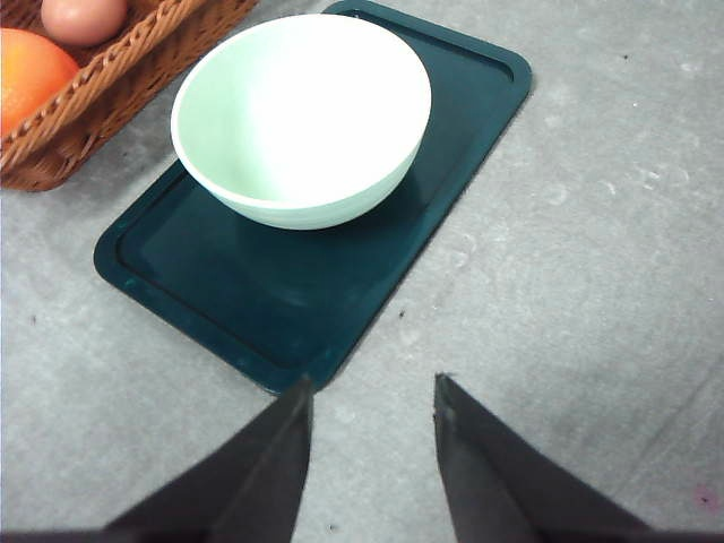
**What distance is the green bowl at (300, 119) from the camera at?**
316 millimeters.

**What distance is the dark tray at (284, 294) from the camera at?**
280 millimeters.

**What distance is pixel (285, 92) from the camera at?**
309 millimeters.

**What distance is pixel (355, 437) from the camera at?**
246 millimeters.

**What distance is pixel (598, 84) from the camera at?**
336 millimeters.

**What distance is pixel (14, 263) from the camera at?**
306 millimeters.

